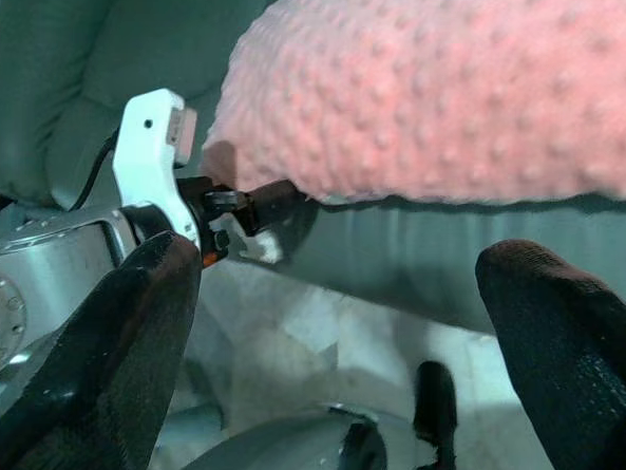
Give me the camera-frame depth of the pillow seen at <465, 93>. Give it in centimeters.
18.3
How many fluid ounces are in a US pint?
16 US fluid ounces
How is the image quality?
Slightly blurry and grainy, with a greenish tint
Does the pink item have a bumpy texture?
Yes, its surface is covered in small raised bumps.
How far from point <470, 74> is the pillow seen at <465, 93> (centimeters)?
0.8
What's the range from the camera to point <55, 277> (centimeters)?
20.5
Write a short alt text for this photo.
A robot arm's gripper reaches toward a bumpy pink cushion-like item on a green sofa.
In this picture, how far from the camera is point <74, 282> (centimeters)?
21.2
